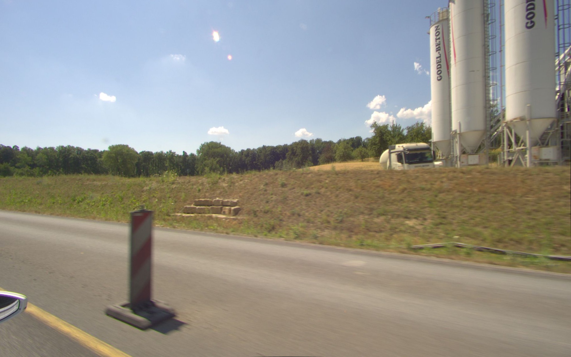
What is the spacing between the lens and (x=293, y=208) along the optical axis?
1281 cm

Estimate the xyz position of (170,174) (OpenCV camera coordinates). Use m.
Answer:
(-9.03, -0.72, 22.86)

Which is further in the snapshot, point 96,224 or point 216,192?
point 216,192

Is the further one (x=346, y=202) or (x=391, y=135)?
(x=391, y=135)

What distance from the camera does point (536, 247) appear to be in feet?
25.5

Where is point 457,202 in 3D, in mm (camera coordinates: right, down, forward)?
(6006, 633, 10228)

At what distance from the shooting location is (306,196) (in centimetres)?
1351

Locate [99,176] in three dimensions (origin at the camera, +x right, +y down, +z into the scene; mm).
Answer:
(-17463, -677, 27404)

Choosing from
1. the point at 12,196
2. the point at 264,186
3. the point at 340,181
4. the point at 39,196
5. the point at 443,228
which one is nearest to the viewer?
the point at 443,228

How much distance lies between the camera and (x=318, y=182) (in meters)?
14.3

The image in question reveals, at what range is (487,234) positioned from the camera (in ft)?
28.3

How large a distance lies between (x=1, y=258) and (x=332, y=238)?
28.2 feet

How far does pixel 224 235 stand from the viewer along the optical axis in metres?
9.14

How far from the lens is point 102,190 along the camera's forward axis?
23246mm

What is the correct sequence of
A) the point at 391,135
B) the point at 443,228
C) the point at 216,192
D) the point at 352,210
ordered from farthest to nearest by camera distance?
the point at 391,135, the point at 216,192, the point at 352,210, the point at 443,228

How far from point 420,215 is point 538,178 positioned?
421 cm

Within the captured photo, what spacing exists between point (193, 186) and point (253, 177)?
425 cm

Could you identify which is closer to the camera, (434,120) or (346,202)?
(346,202)

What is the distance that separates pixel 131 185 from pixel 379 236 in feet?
63.3

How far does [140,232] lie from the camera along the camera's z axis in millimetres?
3522

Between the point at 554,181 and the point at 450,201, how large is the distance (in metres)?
3.30

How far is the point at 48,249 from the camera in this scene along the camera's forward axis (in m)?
7.05

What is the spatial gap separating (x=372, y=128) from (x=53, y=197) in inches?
2722
